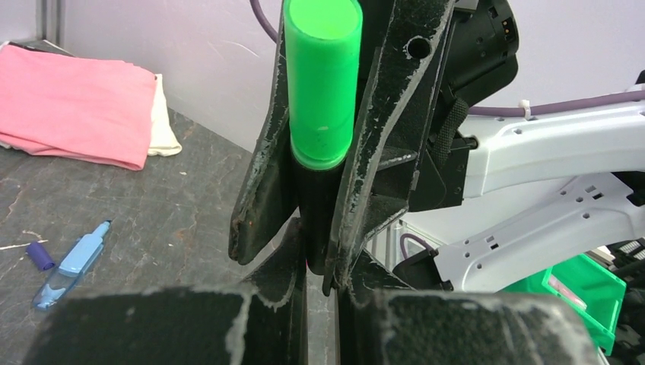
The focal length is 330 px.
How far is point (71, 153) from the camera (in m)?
0.428
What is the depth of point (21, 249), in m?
0.331
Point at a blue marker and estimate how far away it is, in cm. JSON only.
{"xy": [76, 258], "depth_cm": 33.6}
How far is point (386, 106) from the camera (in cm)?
9.8
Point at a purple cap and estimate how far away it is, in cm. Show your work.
Position in the image: (38, 255)
Opposite edges: (29, 243), (49, 269)
Span in pixels = √((49 − 29)² + (269 − 243)²) = 33 px
True span ≈ 3.4 cm
Distance from the camera = focal length × true span ÷ span in pixels = 330 × 3.4 ÷ 33 = 34.0 cm
